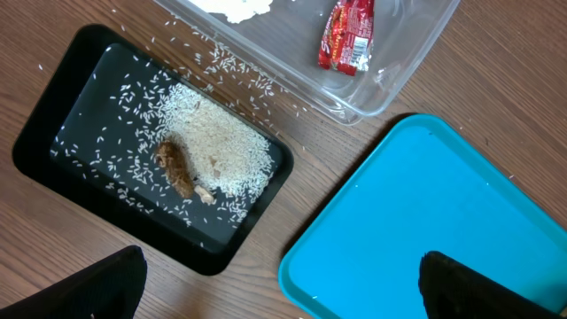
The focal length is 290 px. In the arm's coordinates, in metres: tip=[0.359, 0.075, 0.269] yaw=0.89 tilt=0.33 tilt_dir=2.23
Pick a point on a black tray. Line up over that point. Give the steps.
Black tray: pixel (75, 109)
Going straight down, the gripper lands at: (267, 158)
Offset right in the picture ≈ -0.228 m
Offset up in the picture ≈ 0.060 m
Picture right, in the arm's axes = (cos(yaw), sin(yaw)) = (cos(0.89), sin(0.89)) = (0.629, 0.777)
Picture up, in the arm's axes = (-sin(yaw), cos(yaw)) = (-0.777, 0.629)
Move = offset right × picture right + offset up × picture up = -0.228 × (0.629, 0.777) + 0.060 × (-0.777, 0.629) = (-0.190, -0.139) m
New position = tip + move = (0.359, 0.075) + (-0.190, -0.139) = (0.169, -0.064) m
Distance to move = √((-0.190)² + (-0.139)²) = 0.235 m
Lined up before the move (within 0.02 m)? 0.235 ≥ 0.02, so no
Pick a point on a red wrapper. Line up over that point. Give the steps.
Red wrapper: pixel (349, 29)
Going straight down, the gripper lands at: (267, 158)
Offset right in the picture ≈ 0.090 m
Offset up in the picture ≈ 0.149 m
Picture right, in the arm's axes = (cos(yaw), sin(yaw)) = (cos(0.89), sin(0.89)) = (0.629, 0.777)
Picture up, in the arm's axes = (-sin(yaw), cos(yaw)) = (-0.777, 0.629)
Move = offset right × picture right + offset up × picture up = 0.090 × (0.629, 0.777) + 0.149 × (-0.777, 0.629) = (-0.059, 0.164) m
New position = tip + move = (0.359, 0.075) + (-0.059, 0.164) = (0.300, 0.239) m
Distance to move = √((-0.059)² + 0.164²) = 0.174 m
Lined up before the move (within 0.02 m)? 0.174 ≥ 0.02, so no
